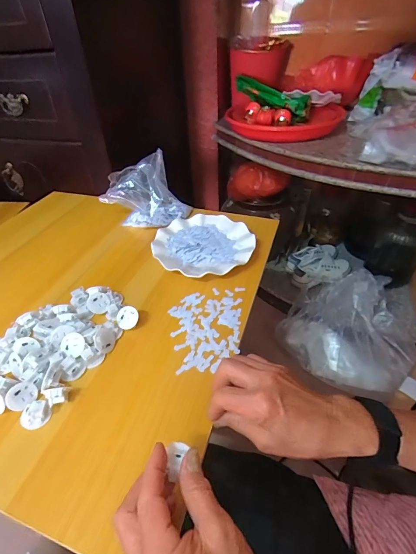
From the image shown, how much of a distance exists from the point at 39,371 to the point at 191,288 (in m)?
0.25

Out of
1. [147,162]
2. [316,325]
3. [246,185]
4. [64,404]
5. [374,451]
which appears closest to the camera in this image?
[374,451]

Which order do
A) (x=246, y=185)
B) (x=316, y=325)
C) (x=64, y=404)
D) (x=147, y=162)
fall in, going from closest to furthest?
(x=64, y=404) → (x=147, y=162) → (x=316, y=325) → (x=246, y=185)

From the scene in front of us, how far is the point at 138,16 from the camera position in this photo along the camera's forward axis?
934 mm

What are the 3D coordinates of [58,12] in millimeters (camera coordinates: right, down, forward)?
(-273, -484, 560)

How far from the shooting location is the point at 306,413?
0.950 feet

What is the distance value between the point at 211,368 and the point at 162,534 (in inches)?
7.80

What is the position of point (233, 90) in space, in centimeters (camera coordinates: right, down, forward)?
(9.3, -68.4, 114.4)

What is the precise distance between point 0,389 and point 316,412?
351 mm

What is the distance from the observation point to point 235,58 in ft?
3.44

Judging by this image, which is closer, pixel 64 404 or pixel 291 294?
pixel 64 404

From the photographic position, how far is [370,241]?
4.156ft

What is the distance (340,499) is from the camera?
16.50 inches

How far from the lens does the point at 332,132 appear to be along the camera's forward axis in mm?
889

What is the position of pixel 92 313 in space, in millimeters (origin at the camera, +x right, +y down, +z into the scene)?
(-172, 54, 463)

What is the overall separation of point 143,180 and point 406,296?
1.04 metres

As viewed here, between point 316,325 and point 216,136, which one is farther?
point 216,136

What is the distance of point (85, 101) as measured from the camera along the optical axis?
0.65 metres

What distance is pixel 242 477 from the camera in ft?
1.49

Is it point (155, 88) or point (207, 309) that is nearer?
point (207, 309)

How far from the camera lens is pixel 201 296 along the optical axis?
1.635ft

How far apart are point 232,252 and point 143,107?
0.77 meters

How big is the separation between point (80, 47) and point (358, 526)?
0.87m
